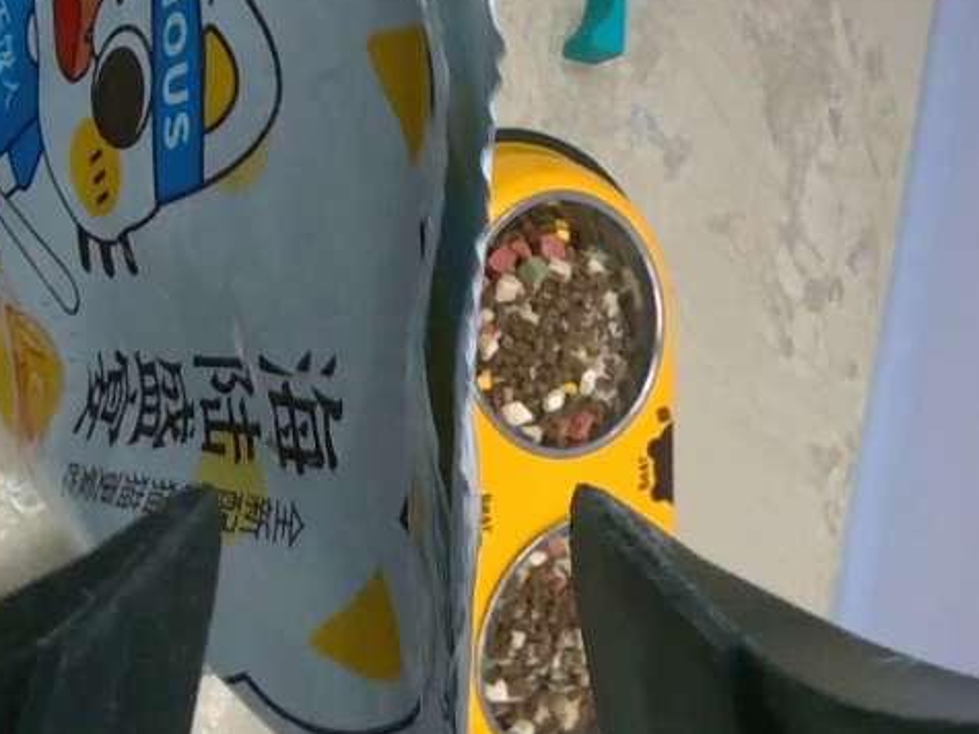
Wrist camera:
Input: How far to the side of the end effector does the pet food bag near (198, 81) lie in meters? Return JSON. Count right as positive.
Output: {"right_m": -0.040}
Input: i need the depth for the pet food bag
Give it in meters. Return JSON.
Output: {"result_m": 0.187}
